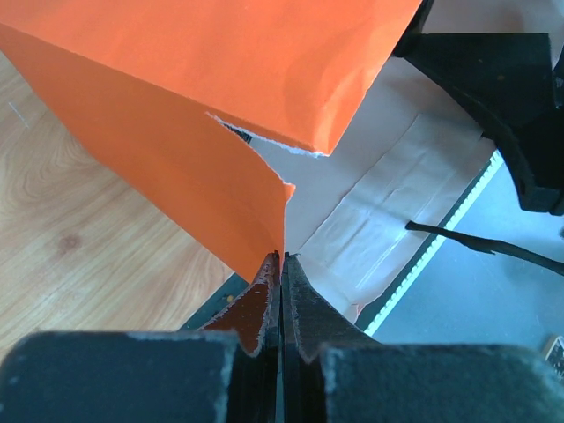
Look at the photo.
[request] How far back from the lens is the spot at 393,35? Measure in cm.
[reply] 10.7 cm
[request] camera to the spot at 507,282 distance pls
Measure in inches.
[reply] 20.3 in
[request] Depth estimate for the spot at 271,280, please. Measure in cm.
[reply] 11.1 cm
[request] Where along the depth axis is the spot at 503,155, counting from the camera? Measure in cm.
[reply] 18.5 cm
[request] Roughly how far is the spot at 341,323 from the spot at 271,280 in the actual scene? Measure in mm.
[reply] 33 mm
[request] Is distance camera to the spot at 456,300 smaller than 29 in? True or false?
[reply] True
